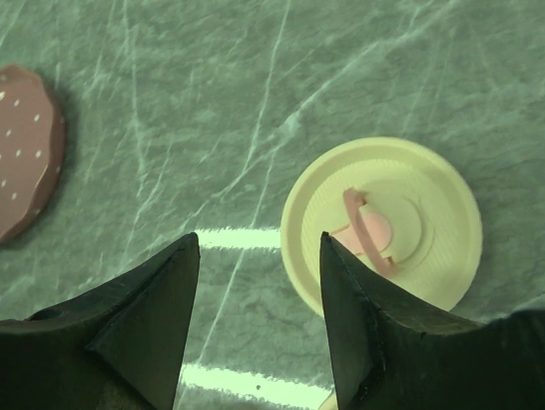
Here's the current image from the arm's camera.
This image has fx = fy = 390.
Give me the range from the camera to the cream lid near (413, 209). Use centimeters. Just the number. 22.1
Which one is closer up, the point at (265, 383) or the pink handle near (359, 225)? pink handle near (359, 225)
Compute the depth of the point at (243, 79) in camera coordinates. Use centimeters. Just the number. 30.7
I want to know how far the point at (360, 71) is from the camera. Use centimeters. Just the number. 26.6
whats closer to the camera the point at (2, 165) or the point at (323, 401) point at (323, 401)
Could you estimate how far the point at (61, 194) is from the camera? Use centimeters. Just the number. 37.8
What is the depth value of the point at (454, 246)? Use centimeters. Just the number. 21.3
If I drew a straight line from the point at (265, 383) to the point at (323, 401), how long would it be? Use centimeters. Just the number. 4.1
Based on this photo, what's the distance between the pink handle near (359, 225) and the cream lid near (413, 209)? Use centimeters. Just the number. 4.0
